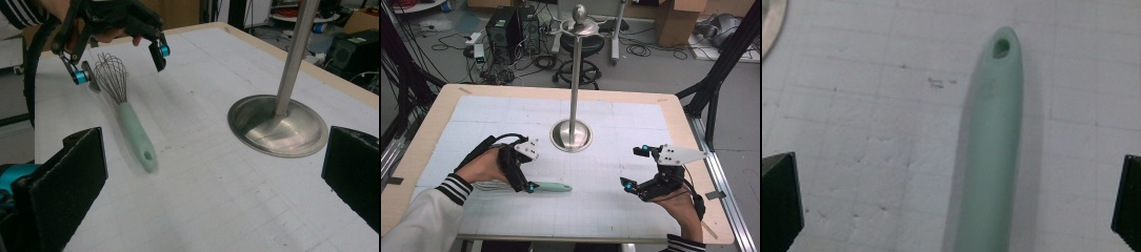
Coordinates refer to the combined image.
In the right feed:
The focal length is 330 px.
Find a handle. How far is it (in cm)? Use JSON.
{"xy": [991, 155], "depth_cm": 14.9}
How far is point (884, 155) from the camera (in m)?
0.174
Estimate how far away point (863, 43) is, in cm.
19.2
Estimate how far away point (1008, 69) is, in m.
0.161
